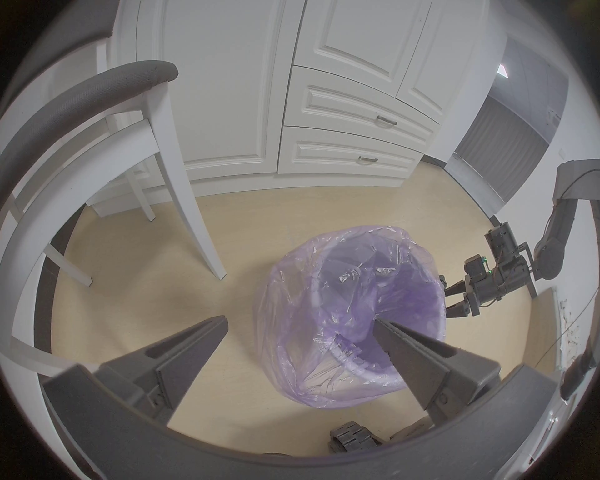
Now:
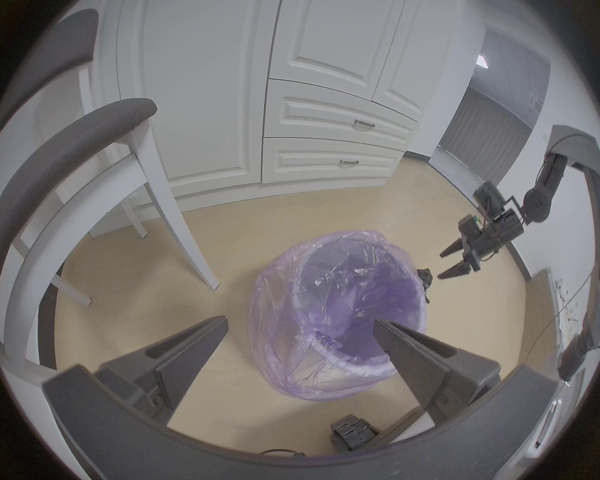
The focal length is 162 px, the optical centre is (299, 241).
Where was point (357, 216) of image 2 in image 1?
[373, 215]
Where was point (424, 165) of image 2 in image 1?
[440, 171]
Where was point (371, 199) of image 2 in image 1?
[386, 199]
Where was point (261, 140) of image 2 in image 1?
[280, 128]
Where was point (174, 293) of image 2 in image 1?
[178, 280]
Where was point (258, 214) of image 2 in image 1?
[271, 205]
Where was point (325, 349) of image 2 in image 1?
[344, 354]
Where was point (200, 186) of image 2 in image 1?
[213, 172]
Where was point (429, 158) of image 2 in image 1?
[445, 164]
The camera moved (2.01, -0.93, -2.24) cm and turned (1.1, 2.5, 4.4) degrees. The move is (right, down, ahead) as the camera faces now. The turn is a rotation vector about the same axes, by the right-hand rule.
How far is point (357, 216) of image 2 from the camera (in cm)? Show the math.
In image 1: (373, 215)
Lens distortion: small
Without the rotation = (373, 215) rotated by (-1.1, -2.5, -4.4) degrees = (362, 213)
Parallax in x = 362 - 357 = 5 px, too small to triangulate
Estimated depth ≈ 71.3 cm
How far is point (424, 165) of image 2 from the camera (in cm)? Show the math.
In image 1: (440, 171)
Lens distortion: too large to triangulate
Estimated depth ≈ 163.9 cm
